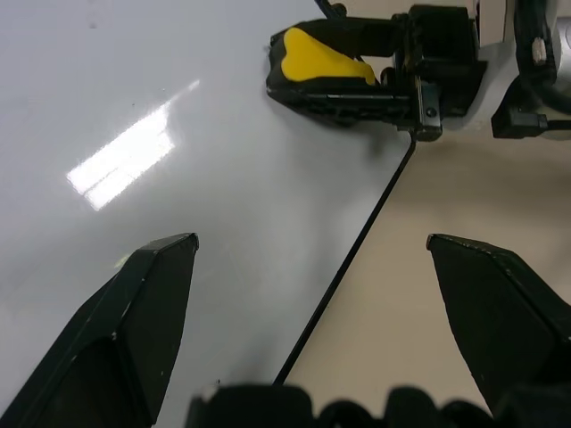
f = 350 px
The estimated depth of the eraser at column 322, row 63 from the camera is 0.19 meters.
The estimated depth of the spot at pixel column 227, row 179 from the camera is 0.17 meters.
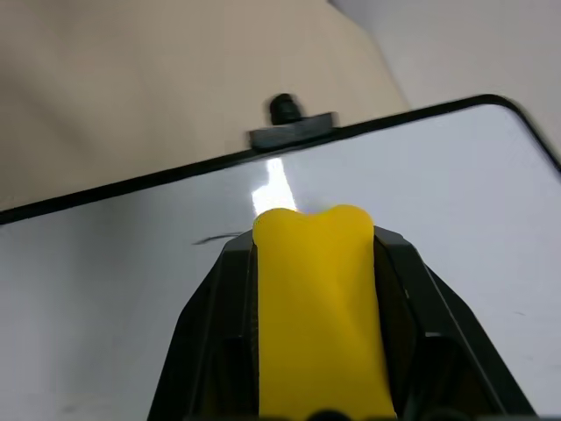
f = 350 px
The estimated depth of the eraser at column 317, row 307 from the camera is 0.08 meters.
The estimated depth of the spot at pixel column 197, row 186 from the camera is 0.12 meters.
